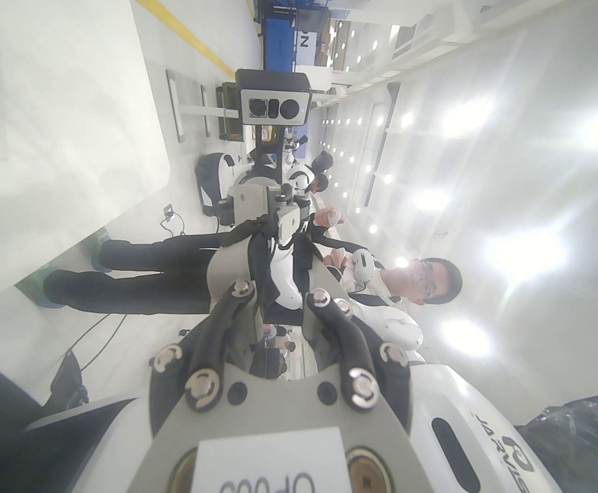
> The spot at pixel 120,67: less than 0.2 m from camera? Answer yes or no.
no
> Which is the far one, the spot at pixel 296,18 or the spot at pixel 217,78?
the spot at pixel 296,18
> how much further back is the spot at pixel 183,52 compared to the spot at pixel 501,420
around 1.49 m
